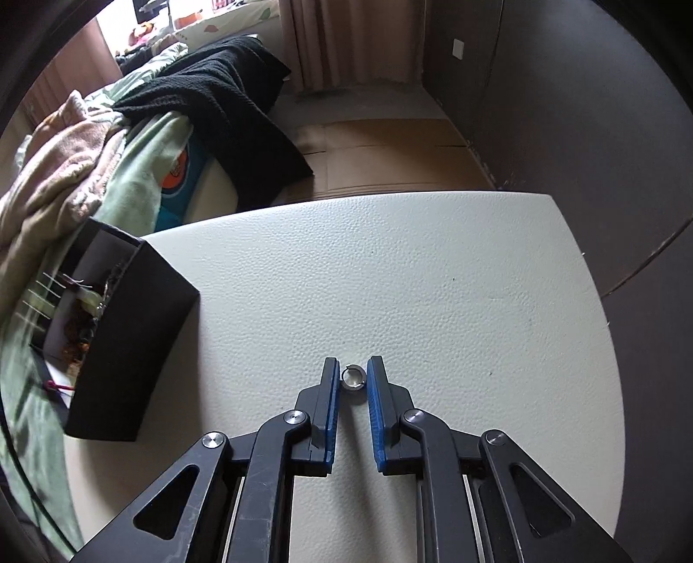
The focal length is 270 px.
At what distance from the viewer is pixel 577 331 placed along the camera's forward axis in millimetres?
121

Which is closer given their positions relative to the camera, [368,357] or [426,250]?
[368,357]

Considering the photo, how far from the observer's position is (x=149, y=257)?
0.345ft

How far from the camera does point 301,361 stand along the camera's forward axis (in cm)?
13.3

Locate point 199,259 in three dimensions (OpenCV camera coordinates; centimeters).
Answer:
(-10.5, -2.7, 16.4)

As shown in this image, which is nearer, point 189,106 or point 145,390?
point 145,390

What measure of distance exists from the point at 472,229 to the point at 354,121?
108.0cm

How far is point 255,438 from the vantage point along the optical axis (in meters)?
0.070

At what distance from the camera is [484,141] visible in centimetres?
74.4

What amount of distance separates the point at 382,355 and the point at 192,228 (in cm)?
16.9

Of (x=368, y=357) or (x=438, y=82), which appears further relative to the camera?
(x=438, y=82)

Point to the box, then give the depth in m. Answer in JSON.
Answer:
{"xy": [130, 347], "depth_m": 0.105}

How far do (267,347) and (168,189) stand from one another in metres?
0.419

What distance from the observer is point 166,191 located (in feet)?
1.171

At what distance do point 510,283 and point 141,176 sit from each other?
0.457 meters

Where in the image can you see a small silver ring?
(353, 379)

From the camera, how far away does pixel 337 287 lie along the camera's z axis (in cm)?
14.8

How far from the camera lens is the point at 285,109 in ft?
3.481

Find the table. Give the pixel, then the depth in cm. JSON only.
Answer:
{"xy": [390, 282], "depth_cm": 14.7}

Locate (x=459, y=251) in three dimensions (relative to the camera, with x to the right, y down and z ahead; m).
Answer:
(0.065, -0.028, 0.151)
